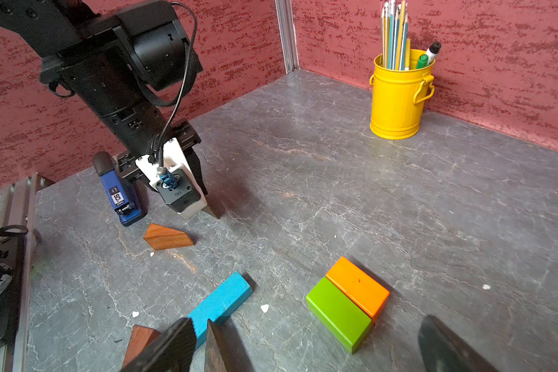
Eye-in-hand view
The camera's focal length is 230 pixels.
1. The green block located at x=333, y=308: nearer than 10 inches to the end effector's fingertips? Answer yes or no.
Yes.
2. How far ahead of the fingertips is the orange block located at x=359, y=286, measured along the gripper's pointing direction, in inches?
4.5
3. Which way, and how far, should the hand shift sideways to be centered on the orange block located at x=359, y=286, in inches?
2.2 right
